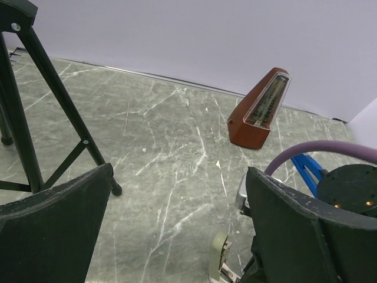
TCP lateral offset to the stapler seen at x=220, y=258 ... 0.05 meters right
